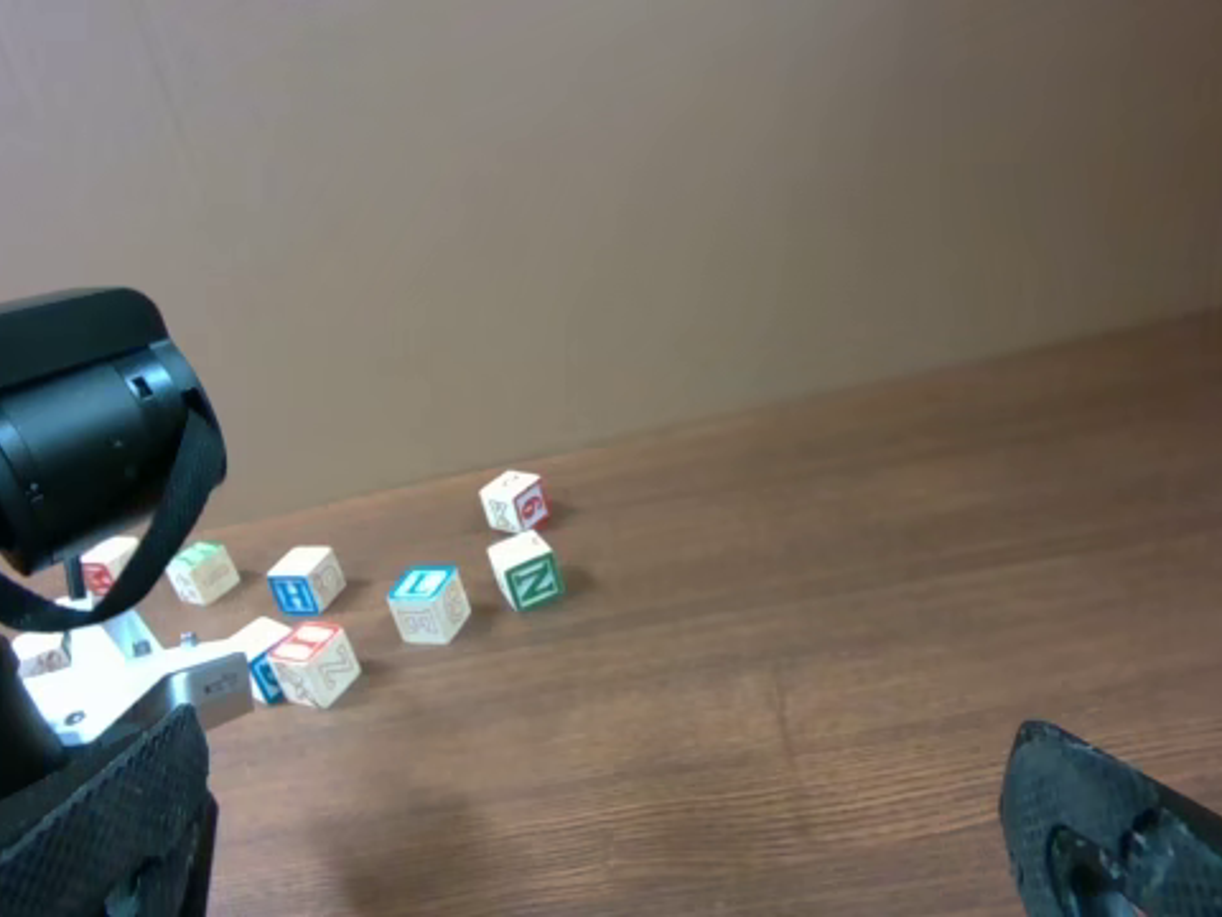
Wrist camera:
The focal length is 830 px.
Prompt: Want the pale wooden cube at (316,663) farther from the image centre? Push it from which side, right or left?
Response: Right.

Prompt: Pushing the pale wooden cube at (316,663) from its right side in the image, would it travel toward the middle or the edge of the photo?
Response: The edge.

